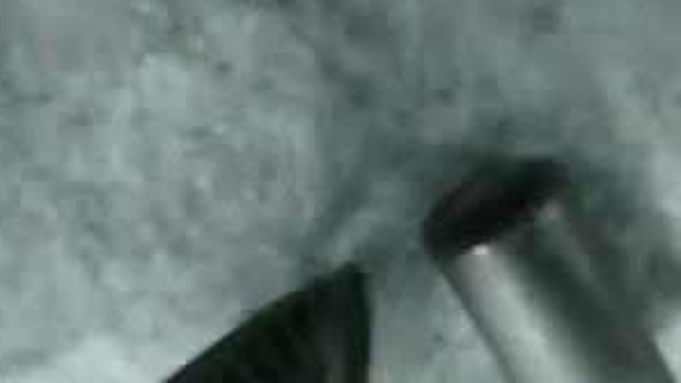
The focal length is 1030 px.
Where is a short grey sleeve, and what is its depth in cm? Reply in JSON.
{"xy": [551, 322], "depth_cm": 11.5}
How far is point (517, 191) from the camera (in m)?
0.116
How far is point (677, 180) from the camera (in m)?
0.125
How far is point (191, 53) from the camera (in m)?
0.113
